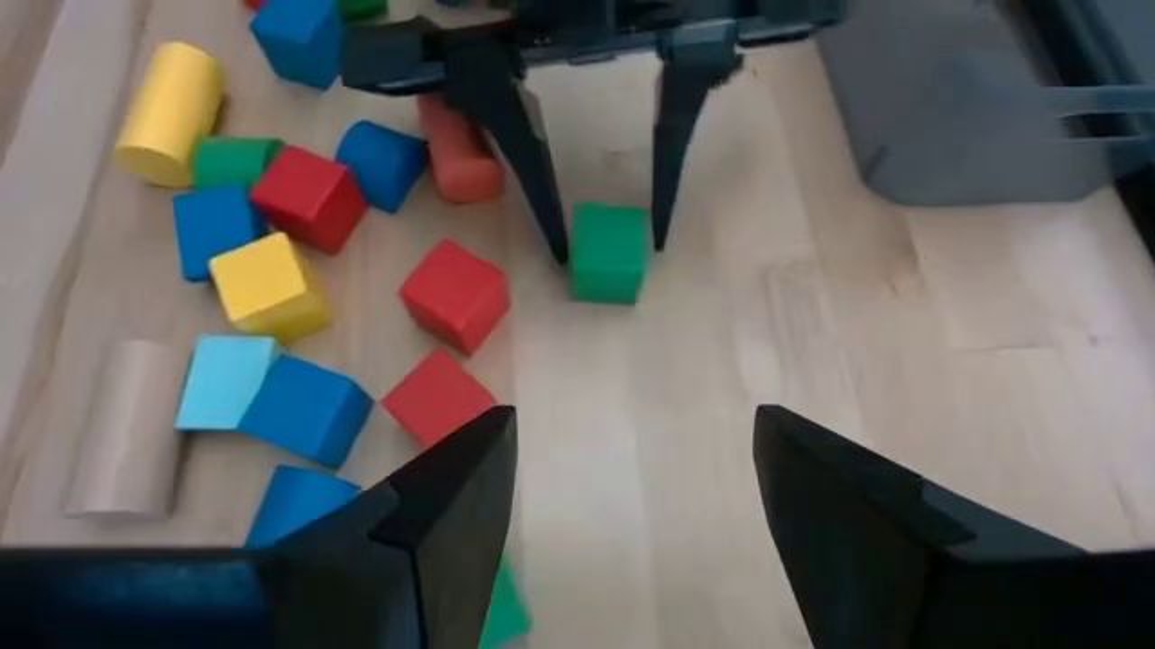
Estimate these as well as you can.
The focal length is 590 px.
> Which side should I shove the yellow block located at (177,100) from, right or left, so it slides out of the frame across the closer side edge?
right
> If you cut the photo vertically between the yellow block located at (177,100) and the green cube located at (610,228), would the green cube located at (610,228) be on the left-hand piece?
no
